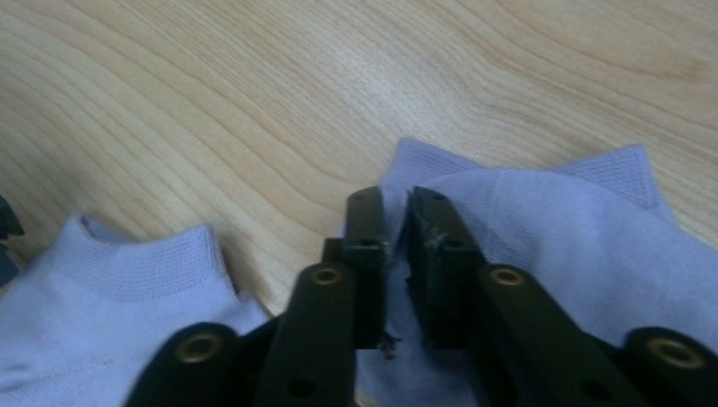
Q: Which is nearest the camera out of the spot at x=459, y=151 and the spot at x=439, y=280?
A: The spot at x=439, y=280, I think.
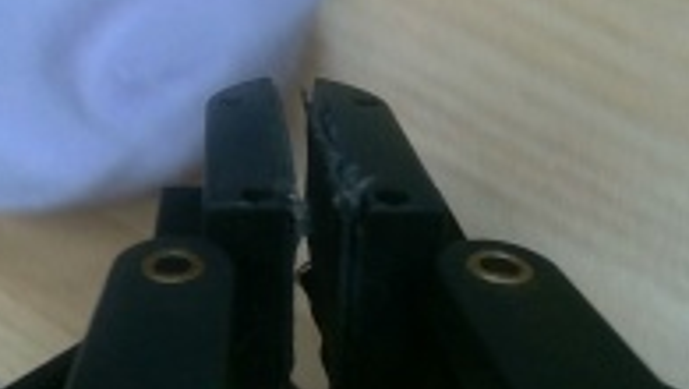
Q: Which is nearest the camera out of the spot at x=203, y=22 and the spot at x=348, y=369?
A: The spot at x=348, y=369, I think.
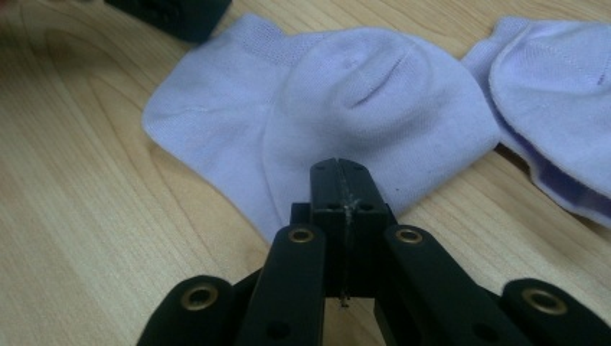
Q: Which is nearest the camera out of the spot at x=399, y=302 and the spot at x=56, y=69?
A: The spot at x=399, y=302, I think.
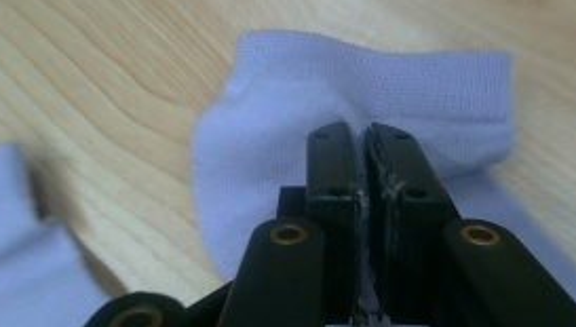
Q: Which is nearest the camera out of the spot at x=435, y=34 and the spot at x=209, y=180?
A: The spot at x=209, y=180, I think.
